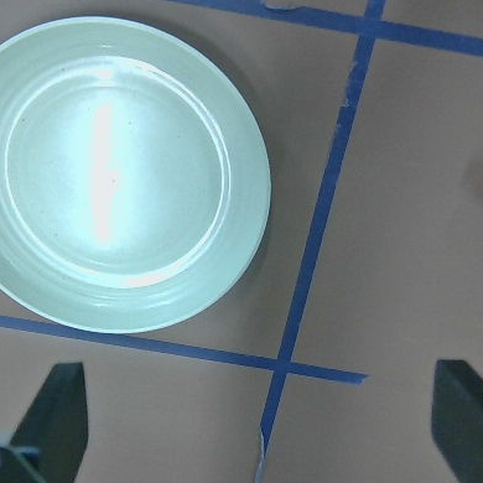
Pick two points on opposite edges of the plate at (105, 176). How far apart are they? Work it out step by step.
Real size ≈ 19.9 cm
Edges: (68, 326), (143, 24)
Size in the image = √((143 - 68)² + (326 - 24)²) = 311 px
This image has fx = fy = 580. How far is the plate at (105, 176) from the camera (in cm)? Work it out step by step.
Depth = focal length × real size / size in the image = 580 × 19.9 / 311 = 37.1 cm
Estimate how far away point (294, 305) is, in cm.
40.4
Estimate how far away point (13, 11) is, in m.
0.334
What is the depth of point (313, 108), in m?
0.350
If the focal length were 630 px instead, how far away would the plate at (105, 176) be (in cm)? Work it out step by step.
Depth = focal length × real size / size in the image = 630 × 19.9 / 311 = 40.3 cm
